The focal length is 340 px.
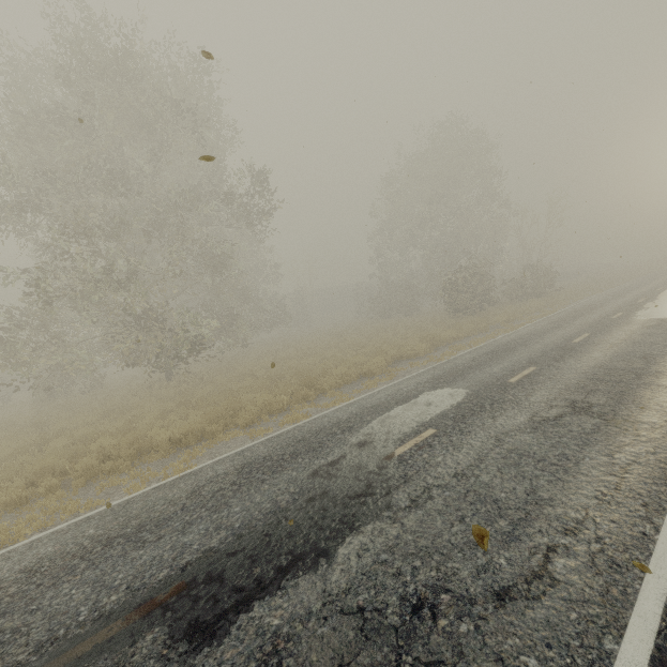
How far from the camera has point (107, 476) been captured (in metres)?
8.43

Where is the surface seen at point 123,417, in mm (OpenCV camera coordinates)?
(-7747, 3095, 12629)

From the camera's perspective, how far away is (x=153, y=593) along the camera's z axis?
4.01m

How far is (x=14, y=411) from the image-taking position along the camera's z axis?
20147mm

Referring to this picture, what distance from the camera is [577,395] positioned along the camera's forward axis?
24.9 feet

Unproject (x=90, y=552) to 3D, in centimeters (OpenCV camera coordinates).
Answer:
(-361, 326, 507)

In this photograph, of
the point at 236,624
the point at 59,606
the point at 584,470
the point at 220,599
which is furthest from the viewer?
the point at 584,470

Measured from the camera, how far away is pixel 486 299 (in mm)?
27135

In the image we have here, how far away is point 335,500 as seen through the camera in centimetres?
522

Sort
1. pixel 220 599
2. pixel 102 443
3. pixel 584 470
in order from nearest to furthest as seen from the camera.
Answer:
pixel 220 599, pixel 584 470, pixel 102 443

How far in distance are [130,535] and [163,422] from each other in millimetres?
6936

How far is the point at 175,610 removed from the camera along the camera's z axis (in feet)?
12.2

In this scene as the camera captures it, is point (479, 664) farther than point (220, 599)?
No

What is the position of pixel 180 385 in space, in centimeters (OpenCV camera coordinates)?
(-755, 260, 1687)

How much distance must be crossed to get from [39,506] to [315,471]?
6.25m

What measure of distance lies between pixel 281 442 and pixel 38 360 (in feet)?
49.1

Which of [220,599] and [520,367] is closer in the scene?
[220,599]

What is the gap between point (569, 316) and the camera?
1804 cm

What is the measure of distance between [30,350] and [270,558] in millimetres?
17502

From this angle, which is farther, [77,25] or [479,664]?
[77,25]

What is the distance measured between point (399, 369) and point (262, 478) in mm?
8608
